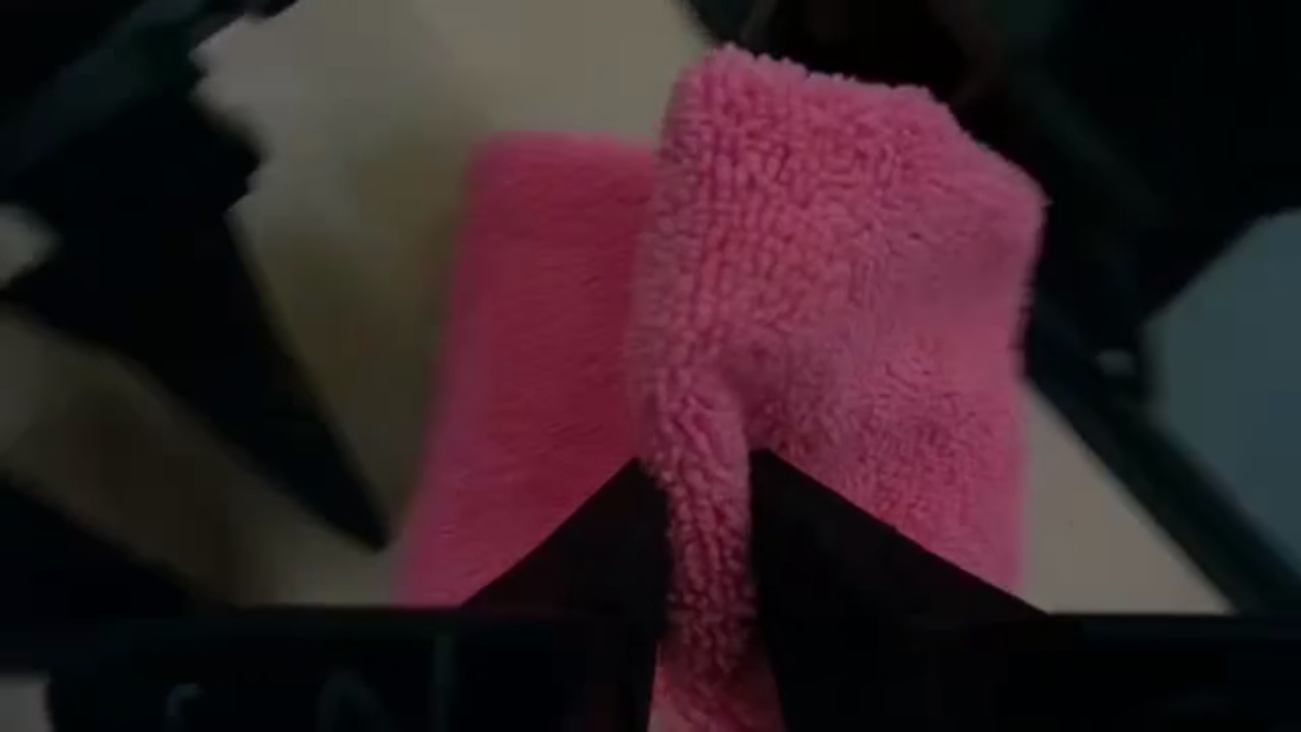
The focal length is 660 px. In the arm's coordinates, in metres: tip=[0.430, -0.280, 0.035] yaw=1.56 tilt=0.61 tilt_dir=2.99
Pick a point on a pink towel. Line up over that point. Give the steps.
Pink towel: at (816, 348)
Spot straight below the gripper: (716, 486)
Gap right in the picture ~ 0.013 m
Gap up in the picture ~ 0.020 m
Picture right, in the arm's axes = (cos(yaw), sin(yaw)) = (cos(1.56), sin(1.56)) = (0.011, 1.000)
Picture up, in the arm's axes = (-sin(yaw), cos(yaw)) = (-1.000, 0.011)
Move = gap right * picture right + gap up * picture up = 0.013 * (0.011, 1.000) + 0.020 * (-1.000, 0.011) = (-0.020, 0.013) m
New position = tip + move = (0.430, -0.280) + (-0.020, 0.013) = (0.410, -0.267) m
Length of the move = sqrt((-0.020)**2 + 0.013**2) = 0.024 m
Already lined up (within 0.02 m)? 0.024 >= 0.02, so no
